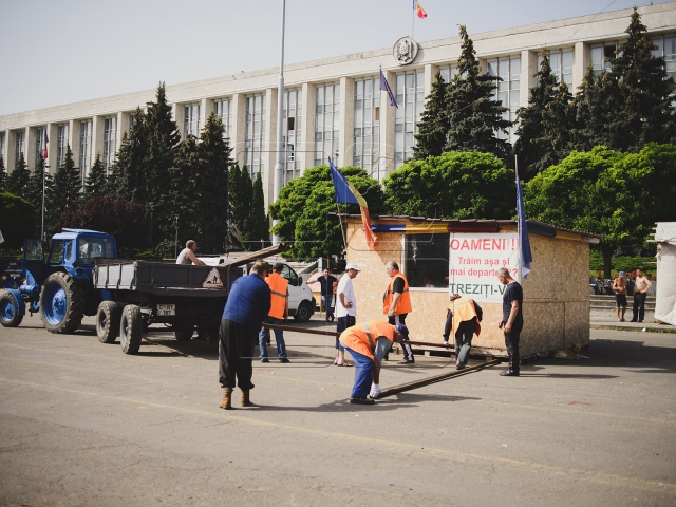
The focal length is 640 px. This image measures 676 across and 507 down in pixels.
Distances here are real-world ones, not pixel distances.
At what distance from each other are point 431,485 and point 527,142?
161 feet

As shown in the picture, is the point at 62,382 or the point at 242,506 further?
the point at 62,382

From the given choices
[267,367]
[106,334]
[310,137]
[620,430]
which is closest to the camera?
[620,430]

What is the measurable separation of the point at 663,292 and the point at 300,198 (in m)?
28.8

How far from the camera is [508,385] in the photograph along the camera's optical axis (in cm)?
1047

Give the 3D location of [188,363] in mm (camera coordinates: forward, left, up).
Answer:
(12178, 2829, -2089)

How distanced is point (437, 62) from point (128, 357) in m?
60.4

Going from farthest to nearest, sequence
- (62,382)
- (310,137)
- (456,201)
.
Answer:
(310,137), (456,201), (62,382)

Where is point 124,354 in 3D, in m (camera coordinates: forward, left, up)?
(13.12, 4.36, -2.06)

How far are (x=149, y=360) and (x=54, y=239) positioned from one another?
7.47 m

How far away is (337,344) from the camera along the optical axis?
510 inches

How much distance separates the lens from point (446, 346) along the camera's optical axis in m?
12.8

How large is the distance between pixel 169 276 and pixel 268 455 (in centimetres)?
803

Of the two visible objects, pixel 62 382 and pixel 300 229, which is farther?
pixel 300 229

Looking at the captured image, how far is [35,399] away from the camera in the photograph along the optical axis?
8.20 metres

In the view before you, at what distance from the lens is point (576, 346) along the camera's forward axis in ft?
50.4

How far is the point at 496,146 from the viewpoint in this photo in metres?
44.4

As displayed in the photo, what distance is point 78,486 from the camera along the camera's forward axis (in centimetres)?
499

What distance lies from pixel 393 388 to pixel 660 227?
2177cm

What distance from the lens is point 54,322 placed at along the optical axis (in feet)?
55.3

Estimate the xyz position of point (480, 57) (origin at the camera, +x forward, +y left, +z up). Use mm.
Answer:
(65804, -14562, 20085)

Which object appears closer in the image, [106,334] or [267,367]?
[267,367]

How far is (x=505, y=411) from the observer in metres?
8.26
